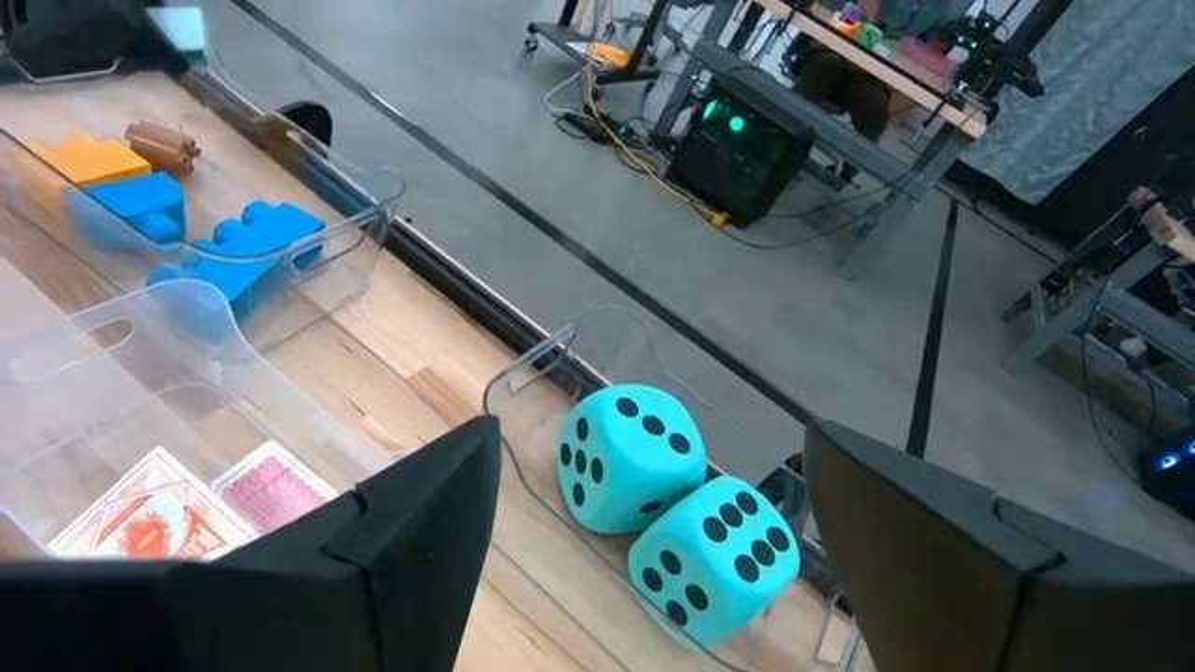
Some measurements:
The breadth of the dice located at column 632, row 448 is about 10.4 cm.
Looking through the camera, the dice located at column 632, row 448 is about 39.7 cm away.
